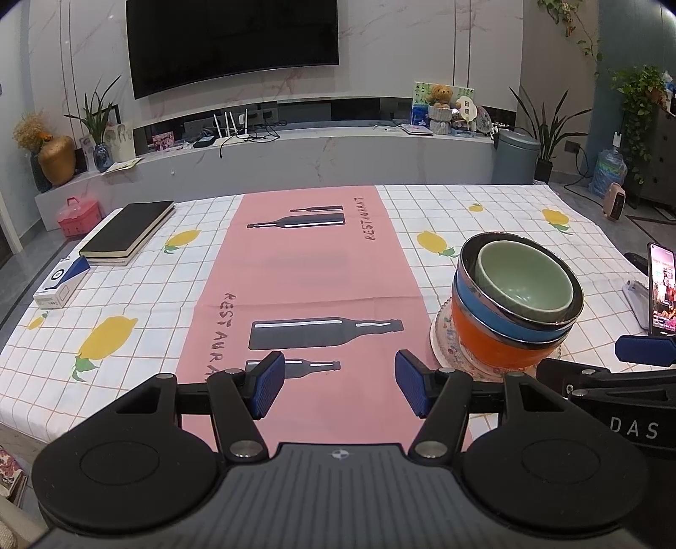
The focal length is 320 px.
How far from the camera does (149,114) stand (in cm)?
149.7

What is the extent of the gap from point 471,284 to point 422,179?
5.144 feet

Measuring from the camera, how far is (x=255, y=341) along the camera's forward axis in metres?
0.34

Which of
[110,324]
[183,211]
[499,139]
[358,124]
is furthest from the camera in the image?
[358,124]

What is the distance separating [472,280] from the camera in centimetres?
23.5

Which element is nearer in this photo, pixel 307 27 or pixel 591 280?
pixel 591 280

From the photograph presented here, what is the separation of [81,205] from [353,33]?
6.305ft

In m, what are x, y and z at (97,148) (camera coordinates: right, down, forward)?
(-1.504, -0.837, 1.409)

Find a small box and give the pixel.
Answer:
(61, 283)

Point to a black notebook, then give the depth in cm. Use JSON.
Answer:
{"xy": [127, 230], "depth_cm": 52.2}

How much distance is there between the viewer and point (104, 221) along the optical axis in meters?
0.64

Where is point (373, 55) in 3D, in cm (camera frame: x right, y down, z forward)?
(19.3, -126.2, 141.4)

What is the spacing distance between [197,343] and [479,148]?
1.73 meters

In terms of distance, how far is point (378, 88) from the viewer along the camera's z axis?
154.4cm

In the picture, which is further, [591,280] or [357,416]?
[591,280]

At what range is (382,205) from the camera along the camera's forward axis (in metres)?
0.60

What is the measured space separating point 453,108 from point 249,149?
116.4 cm

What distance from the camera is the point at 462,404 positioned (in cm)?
7.8

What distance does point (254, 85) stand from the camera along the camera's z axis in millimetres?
1485
